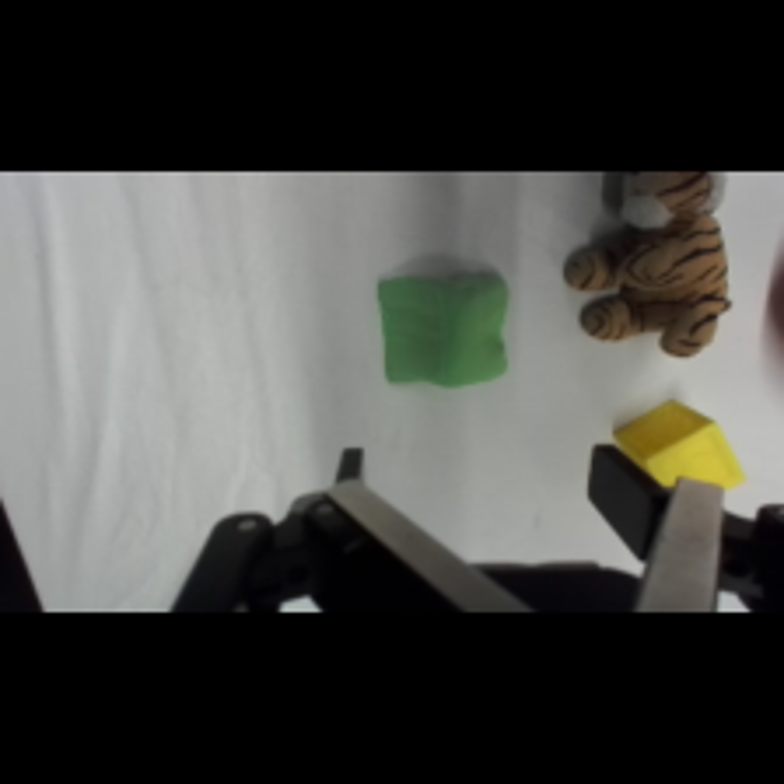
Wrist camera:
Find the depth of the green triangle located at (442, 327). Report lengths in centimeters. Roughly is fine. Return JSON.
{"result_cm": 29}
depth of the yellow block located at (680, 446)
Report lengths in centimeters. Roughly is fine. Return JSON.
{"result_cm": 30}
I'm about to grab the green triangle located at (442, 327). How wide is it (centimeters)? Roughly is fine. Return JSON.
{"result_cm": 9}
